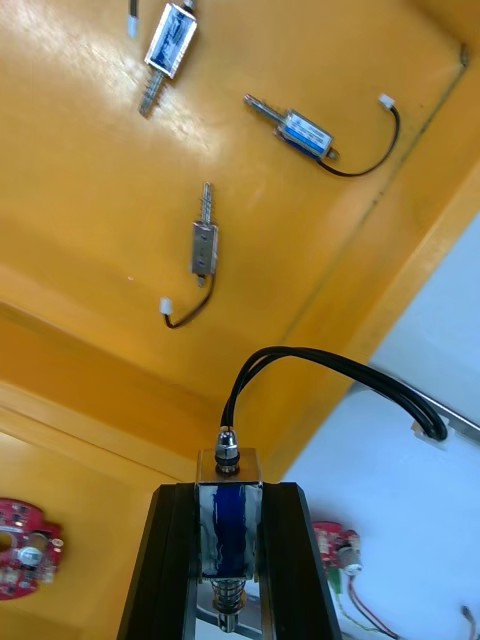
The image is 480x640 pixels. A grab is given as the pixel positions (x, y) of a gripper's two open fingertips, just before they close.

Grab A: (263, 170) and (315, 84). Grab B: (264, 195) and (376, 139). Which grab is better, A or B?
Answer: A

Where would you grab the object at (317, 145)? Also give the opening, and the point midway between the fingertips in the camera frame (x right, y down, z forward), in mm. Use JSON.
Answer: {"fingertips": [[270, 156], [304, 97]], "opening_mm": 36, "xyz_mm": [32, -104, 224]}

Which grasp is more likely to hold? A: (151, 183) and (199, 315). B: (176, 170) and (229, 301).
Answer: B

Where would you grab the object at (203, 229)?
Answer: [[176, 234], [234, 238]]

